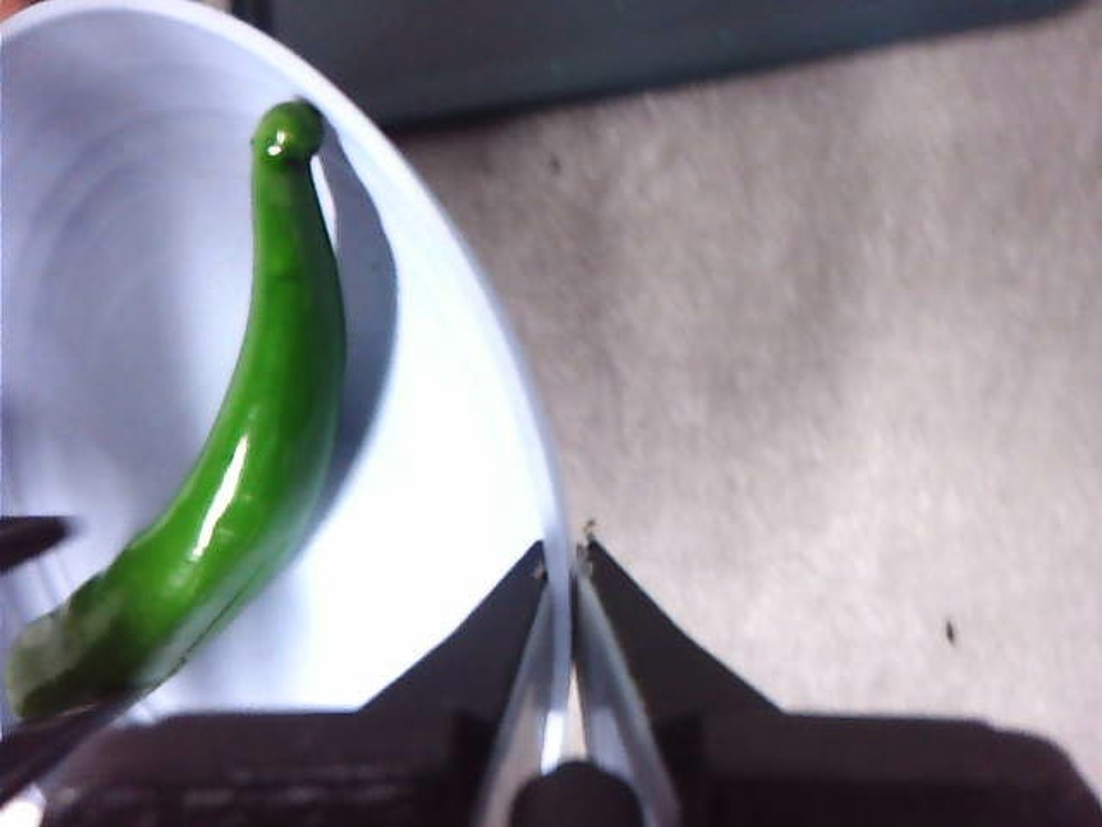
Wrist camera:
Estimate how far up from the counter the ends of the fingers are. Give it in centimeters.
About 9.4 centimeters
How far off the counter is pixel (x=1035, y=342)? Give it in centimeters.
About 0.0 centimeters
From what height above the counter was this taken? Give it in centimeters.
About 20.9 centimeters
